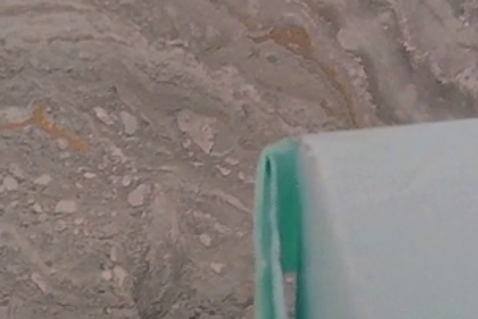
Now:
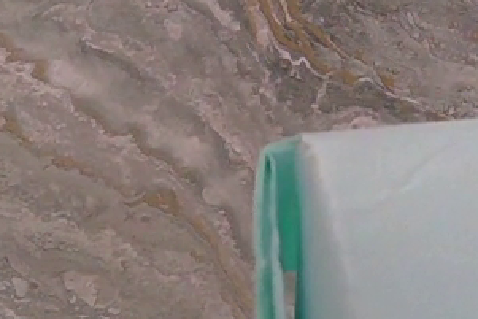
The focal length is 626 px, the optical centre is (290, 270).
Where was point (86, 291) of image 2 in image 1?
[202, 135]
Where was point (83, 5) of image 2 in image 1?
out of view
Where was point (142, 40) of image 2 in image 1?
out of view
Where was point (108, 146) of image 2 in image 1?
out of view
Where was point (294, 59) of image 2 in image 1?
out of view
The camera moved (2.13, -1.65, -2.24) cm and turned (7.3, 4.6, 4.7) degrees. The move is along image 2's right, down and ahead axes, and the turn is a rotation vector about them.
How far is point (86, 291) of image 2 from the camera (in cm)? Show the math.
In image 1: (202, 135)
Lens distortion: small
Corrected for the turn = (202, 135) rotated by (-7.3, -4.6, -4.7) degrees = (145, 225)
Shift in y = 225 - 291 = -66 px
Pixels from centre = 225 - 270 = -45 px
Depth = (focal length * move down - pixels from centre * move ahead) / shift = (626 * (-1.65) - (-45) * (-2.24)) / (-66) = (-1032.9 - 100.8) / (-66) = -1133.7 / (-66) = 17.2 cm
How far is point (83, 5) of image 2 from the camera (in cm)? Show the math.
In image 1: out of view, so can't triangulate
Depth ≈ 18.7 cm
